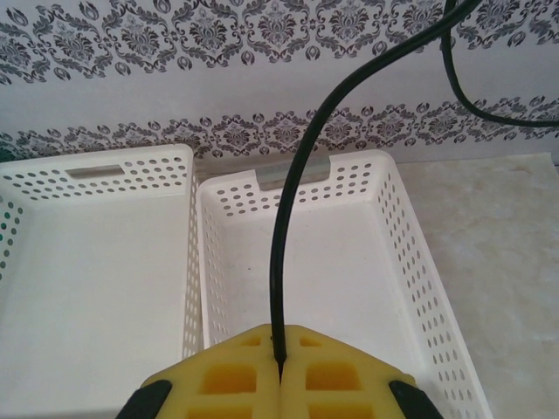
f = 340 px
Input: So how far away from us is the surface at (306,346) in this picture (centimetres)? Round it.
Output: Around 8 centimetres.
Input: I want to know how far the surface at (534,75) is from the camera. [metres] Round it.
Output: 0.33 metres from the camera.
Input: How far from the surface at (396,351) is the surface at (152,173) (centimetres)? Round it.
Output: About 34 centimetres.
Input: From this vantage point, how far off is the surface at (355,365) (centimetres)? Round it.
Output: Somewhere near 7 centimetres.
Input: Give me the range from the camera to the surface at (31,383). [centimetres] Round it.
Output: Its depth is about 36 centimetres.
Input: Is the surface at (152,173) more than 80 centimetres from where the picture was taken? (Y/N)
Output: N.
